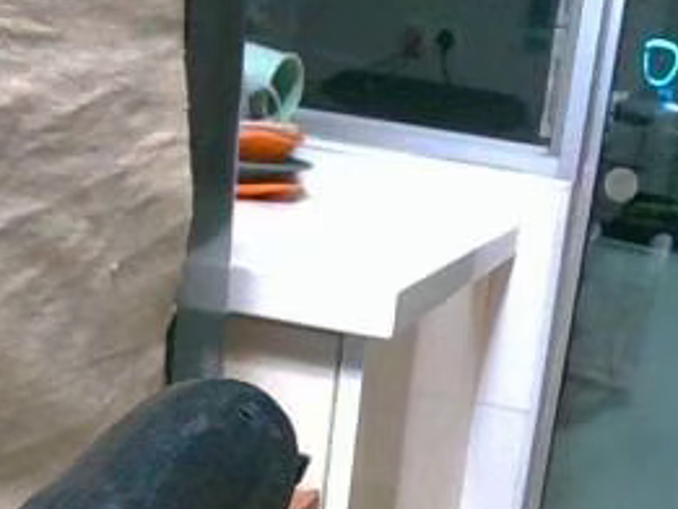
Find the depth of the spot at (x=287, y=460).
9.9 cm.
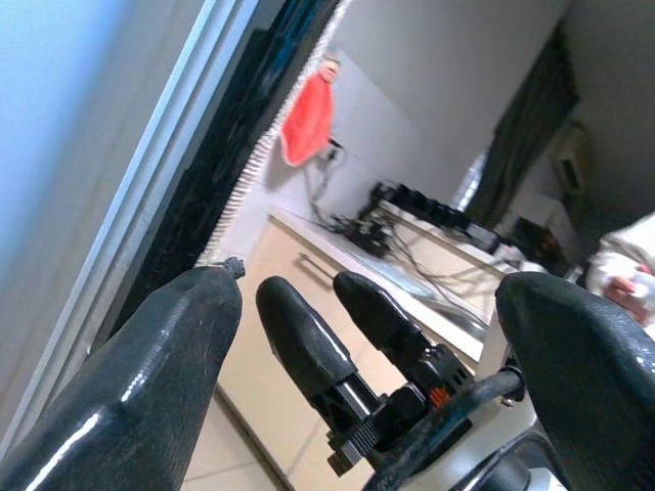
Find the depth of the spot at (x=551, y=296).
8.2 cm.
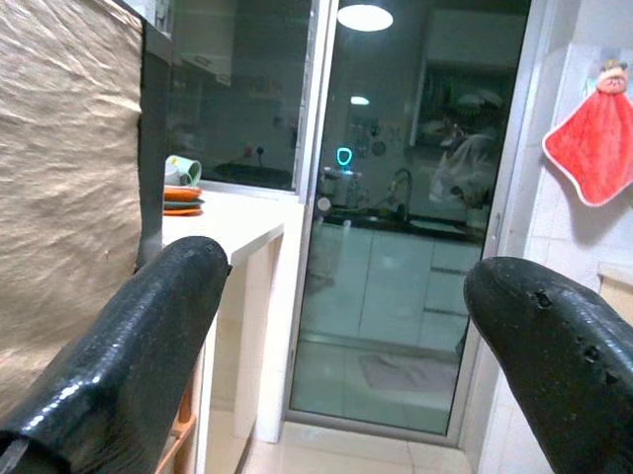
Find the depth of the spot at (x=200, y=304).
8.7 cm.
